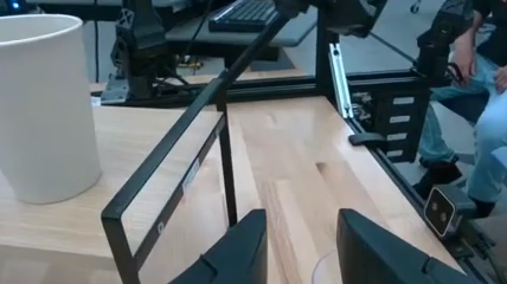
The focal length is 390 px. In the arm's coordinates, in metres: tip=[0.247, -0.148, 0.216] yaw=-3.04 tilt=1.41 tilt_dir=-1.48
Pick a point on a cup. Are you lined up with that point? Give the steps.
Cup: at (8, 59)
Where the gripper would land if lowered vertically: below the picture
Offset right in the picture: about -0.144 m
Offset up in the picture: about 0.108 m
Picture right, in the arm's axes = (cos(yaw), sin(yaw)) = (cos(-3.04), sin(-3.04)) = (-0.995, -0.101)
Picture up, in the arm's axes = (-sin(yaw), cos(yaw)) = (0.101, -0.995)
Move = offset right * picture right + offset up * picture up = -0.144 * (-0.995, -0.101) + 0.108 * (0.101, -0.995) = (0.154, -0.093) m
Goal = tip + move = (0.247, -0.148) + (0.154, -0.093) = (0.401, -0.241) m
Length of the move = sqrt(0.154^2 + (-0.093)^2) = 0.180 m
Lined up (within 0.02 m)? 0.180 >= 0.02, so no
